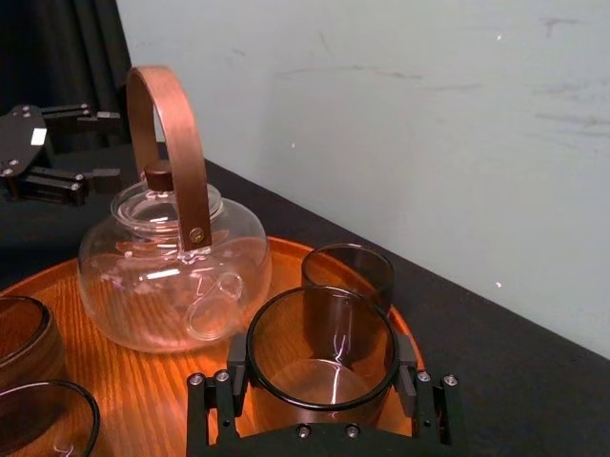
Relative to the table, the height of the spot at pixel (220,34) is 21.7 cm.
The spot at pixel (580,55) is 20.9 cm above the table.
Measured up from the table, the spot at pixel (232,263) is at 7.0 cm.
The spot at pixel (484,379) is 0.0 cm above the table.
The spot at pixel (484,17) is 23.3 cm above the table.
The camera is 21.0 cm above the table.
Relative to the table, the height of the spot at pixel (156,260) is 7.8 cm.
